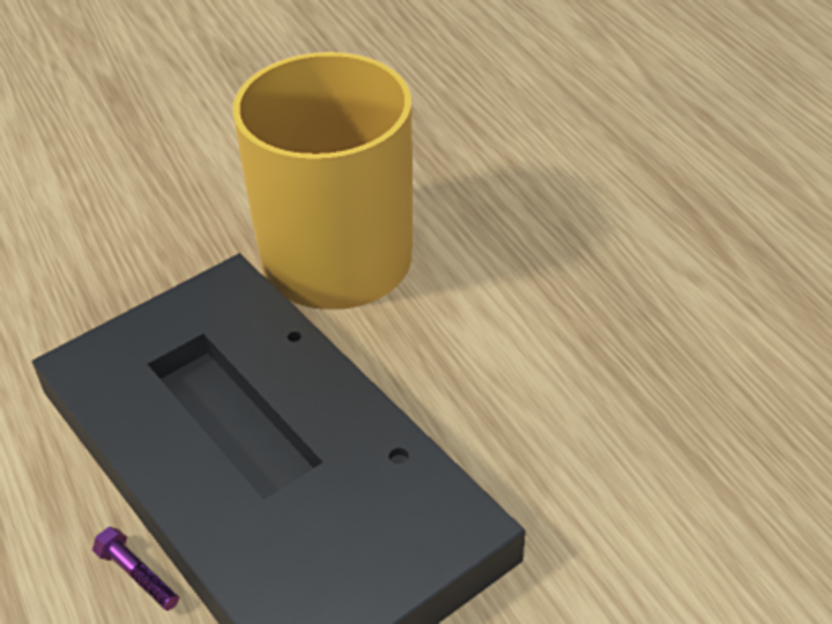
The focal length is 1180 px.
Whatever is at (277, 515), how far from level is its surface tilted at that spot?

0°.

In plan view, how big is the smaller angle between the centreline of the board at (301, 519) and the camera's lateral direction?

51°.

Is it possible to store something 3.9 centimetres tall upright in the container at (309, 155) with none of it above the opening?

Yes.

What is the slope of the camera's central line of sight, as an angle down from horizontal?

46°.

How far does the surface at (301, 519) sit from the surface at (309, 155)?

10.2 centimetres.

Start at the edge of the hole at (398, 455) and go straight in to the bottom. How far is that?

0.3 centimetres.

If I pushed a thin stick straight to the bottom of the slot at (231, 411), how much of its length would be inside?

0.9 centimetres.

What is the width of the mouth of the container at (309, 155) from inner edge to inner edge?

4.9 centimetres.

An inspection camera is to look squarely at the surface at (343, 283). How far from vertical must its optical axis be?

88°.

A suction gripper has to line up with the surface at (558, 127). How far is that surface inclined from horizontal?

0°.

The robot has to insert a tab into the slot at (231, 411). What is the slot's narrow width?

1.9 centimetres.

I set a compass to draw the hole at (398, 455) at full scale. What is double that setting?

0.5 centimetres.

